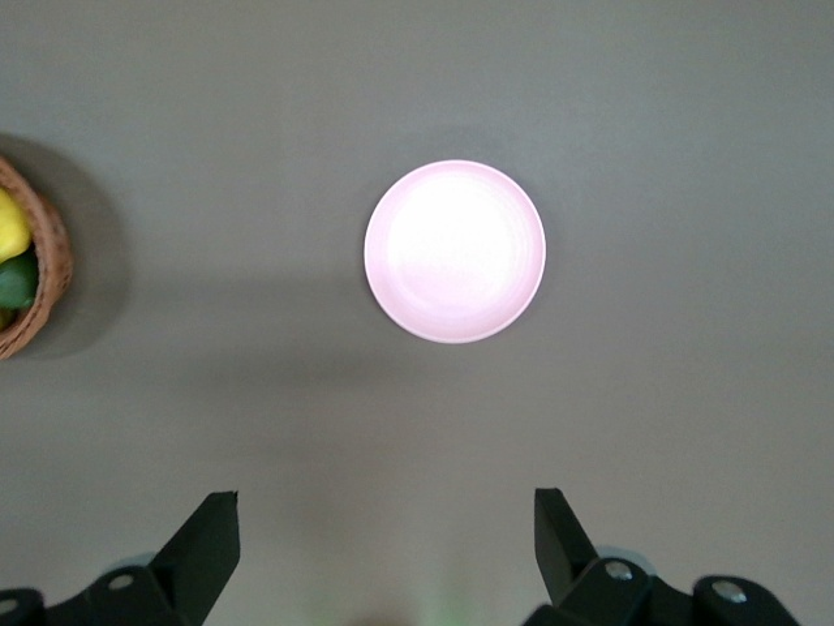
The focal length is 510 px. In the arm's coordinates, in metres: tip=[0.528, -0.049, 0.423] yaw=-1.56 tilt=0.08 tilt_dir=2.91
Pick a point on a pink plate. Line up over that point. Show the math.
Pink plate: at (452, 252)
Spot straight below the gripper: (413, 298)
Error right in the image ≈ 0.046 m
Error up in the image ≈ 0.051 m
Image right, in the arm's axes = (cos(yaw), sin(yaw)) = (cos(-1.56), sin(-1.56)) = (0.011, -1.000)
Image up, in the arm's axes = (-sin(yaw), cos(yaw)) = (1.000, 0.011)
Move = error right · image right + error up · image up = 0.046 · (0.011, -1.000) + 0.051 · (1.000, 0.011) = (0.052, -0.045) m
Target = tip + move = (0.528, -0.049) + (0.052, -0.045) = (0.580, -0.094) m
Length of the move = √(0.052² + (-0.045)²) = 0.069 m
Lined up to begin with (within 0.02 m)? 0.069 ≥ 0.02, so no
